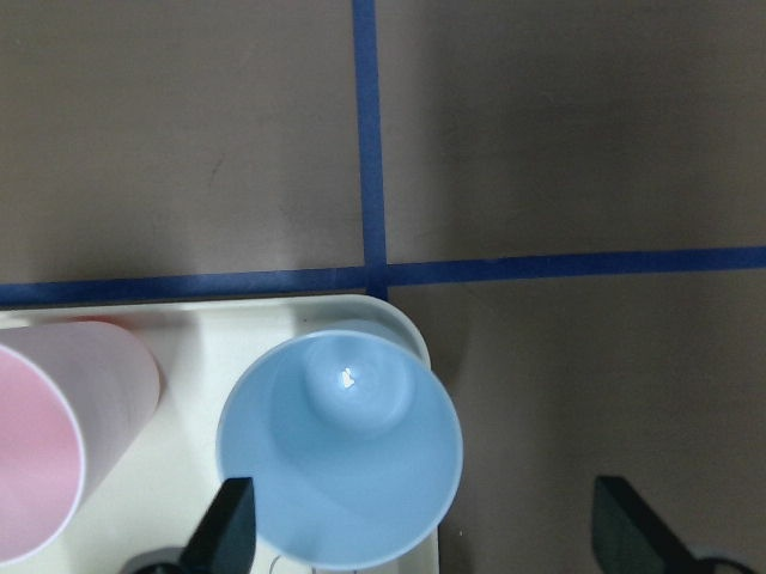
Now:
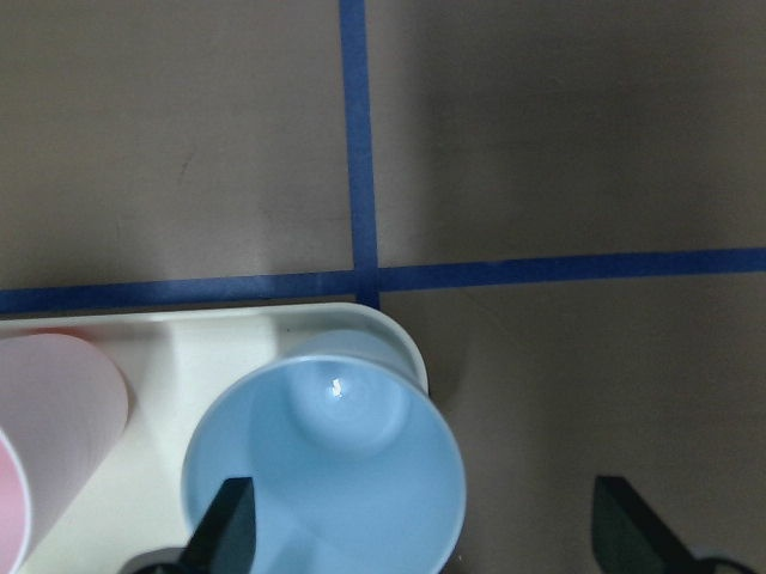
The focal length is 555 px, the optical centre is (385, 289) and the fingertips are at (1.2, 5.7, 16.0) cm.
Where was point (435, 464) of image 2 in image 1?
[436, 440]
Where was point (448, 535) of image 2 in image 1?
[446, 497]
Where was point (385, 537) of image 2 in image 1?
[391, 504]
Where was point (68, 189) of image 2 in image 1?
[110, 192]
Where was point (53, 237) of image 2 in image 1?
[95, 234]
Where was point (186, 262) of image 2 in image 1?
[214, 258]
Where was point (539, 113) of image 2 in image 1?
[534, 125]
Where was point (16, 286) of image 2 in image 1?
[60, 278]
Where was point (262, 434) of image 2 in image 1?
[282, 413]
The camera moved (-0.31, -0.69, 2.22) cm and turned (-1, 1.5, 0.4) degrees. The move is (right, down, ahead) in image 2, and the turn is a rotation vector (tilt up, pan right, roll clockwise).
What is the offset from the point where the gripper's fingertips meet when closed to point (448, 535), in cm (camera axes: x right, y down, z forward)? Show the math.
In image 1: (446, 497)
Lens distortion: small
Corrected for the turn = (446, 497) rotated by (1, -1.5, -0.4) degrees = (432, 485)
Parallax in y = 485 − 535 = -50 px
Pixels from centre = 485 − 289 = 196 px
Depth = (focal length × move down − pixels from centre × move ahead) / parallax = (555 × (-0.69) − 196 × 2.22) / (-50) = (-382.95 − 435.12) / (-50) = -818.07 / (-50) = 16.4 cm
Right of the camera = (x − centre x) × depth / focal length = (448 − 385) × 16.4 / 555 = 1.9 cm
Down from the camera = (y − centre y) × depth / focal length = (535 − 289) × 16.4 / 555 = 7.3 cm
From the fingertips = (right, down, depth) − fingertips = (1.9, 7.3, 16.4) − (1.2, 5.7, 16.0) = (0.7, 1.6, 0.4) cm
Between the fingers? maybe
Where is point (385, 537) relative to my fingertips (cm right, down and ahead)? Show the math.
In image 1: (391, 504)
Lens distortion: small
Corrected for the turn = (391, 504) rotated by (1, -1.5, -0.4) degrees = (378, 493)
Parallax in y = 493 − 537 = -44 px
Pixels from centre = 493 − 289 = 204 px
Depth = (focal length × move down − pixels from centre × move ahead) / parallax = (555 × (-0.69) − 204 × 2.22) / (-44) = (-382.95 − 452.88) / (-44) = -835.83 / (-44) = 19.0 cm
Right of the camera = (x − centre x) × depth / focal length = (385 − 385) × 19.0 / 555 = 0.0 cm
Down from the camera = (y − centre y) × depth / focal length = (537 − 289) × 19.0 / 555 = 8.5 cm
From the fingertips = (right, down, depth) − fingertips = (0.0, 8.5, 19.0) − (1.2, 5.7, 16.0) = (-1.2, 2.8, 3.0) cm
Between the fingers? no
